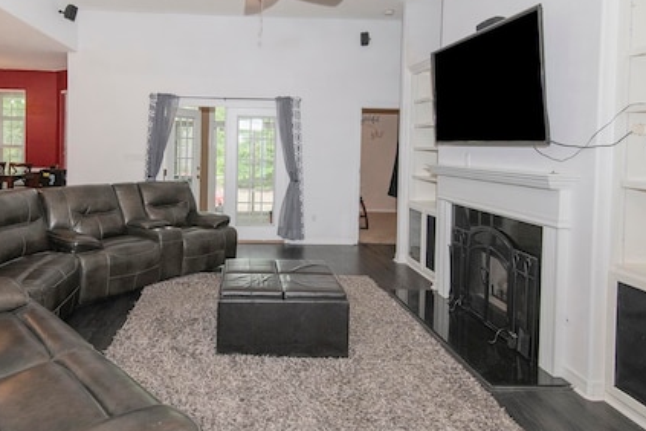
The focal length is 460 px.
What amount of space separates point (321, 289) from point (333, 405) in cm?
79

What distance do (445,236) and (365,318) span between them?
1.26 meters

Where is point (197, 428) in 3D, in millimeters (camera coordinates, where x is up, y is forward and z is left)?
(-576, 1272, 346)

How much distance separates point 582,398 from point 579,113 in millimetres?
1626

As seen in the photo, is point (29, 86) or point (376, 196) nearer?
point (29, 86)

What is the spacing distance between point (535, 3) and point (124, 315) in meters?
3.77

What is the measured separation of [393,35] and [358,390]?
5.52m

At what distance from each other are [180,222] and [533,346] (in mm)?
3603

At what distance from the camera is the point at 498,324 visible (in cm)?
366

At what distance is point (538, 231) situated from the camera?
10.7ft

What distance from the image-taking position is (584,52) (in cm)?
287

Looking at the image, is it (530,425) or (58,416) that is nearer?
(58,416)

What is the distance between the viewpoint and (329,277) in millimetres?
3394

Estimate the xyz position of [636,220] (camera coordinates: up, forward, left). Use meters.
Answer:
(-0.02, 2.79, -1.68)

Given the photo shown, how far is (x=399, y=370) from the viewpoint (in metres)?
2.95

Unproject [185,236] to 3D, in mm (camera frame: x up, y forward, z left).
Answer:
(-209, 4666, 1427)

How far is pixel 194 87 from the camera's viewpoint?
6.37m

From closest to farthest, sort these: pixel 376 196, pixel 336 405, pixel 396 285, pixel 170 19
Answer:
pixel 336 405 → pixel 396 285 → pixel 170 19 → pixel 376 196

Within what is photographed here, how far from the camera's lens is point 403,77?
18.4ft

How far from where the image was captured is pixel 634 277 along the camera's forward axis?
8.63ft

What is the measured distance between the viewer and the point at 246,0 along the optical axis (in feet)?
17.1

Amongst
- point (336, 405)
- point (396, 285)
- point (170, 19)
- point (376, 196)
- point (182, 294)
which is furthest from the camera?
point (376, 196)

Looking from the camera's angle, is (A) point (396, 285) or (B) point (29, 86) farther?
(B) point (29, 86)
